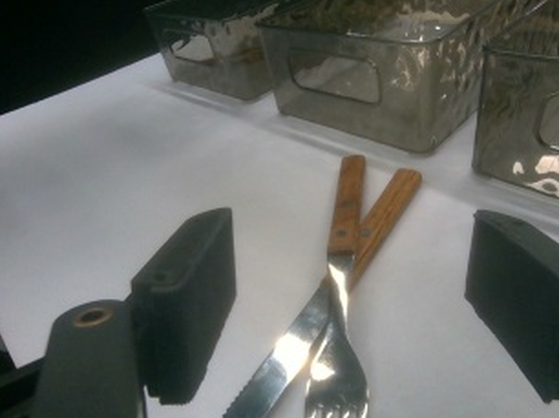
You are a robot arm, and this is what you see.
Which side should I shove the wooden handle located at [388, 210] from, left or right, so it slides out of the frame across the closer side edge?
left
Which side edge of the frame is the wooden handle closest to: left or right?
right
